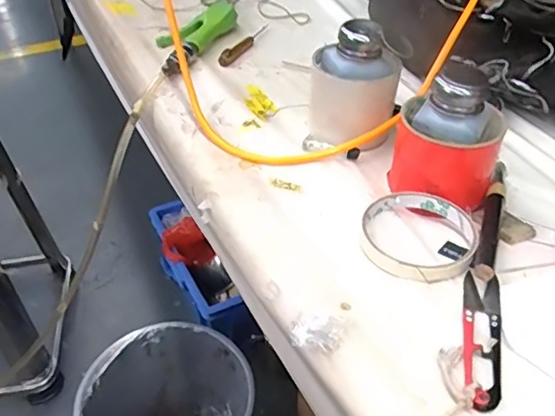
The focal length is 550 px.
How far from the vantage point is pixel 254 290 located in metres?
0.401

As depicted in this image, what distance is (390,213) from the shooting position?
435 mm

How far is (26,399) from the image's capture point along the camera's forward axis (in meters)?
1.159

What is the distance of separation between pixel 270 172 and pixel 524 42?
0.292 meters

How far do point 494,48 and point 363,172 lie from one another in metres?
0.204

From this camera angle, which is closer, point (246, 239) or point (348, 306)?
point (348, 306)

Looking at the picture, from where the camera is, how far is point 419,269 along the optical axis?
0.374m

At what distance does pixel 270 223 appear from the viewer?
1.402 feet

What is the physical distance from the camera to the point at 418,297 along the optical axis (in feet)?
1.208

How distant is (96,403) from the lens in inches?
35.98

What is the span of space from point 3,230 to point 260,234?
1169mm

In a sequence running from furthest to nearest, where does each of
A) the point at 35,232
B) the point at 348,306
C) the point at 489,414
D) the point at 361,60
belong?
the point at 35,232, the point at 361,60, the point at 348,306, the point at 489,414

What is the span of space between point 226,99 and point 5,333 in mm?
945

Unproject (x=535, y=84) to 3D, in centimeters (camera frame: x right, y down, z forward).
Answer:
(24.6, -11.7, 52.5)

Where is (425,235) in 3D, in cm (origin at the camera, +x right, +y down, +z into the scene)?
(11.3, 2.1, 42.0)

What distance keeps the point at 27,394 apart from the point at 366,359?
105.0 cm

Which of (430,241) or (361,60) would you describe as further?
(361,60)

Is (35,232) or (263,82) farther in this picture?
(35,232)

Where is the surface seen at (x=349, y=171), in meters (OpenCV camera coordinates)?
(0.063, -0.032, 0.484)

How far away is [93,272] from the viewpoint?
1.519 meters

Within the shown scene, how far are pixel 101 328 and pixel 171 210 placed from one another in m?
0.325

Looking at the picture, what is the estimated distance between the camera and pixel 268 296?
38.8 centimetres

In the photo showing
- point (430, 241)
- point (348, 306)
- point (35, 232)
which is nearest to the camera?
point (348, 306)
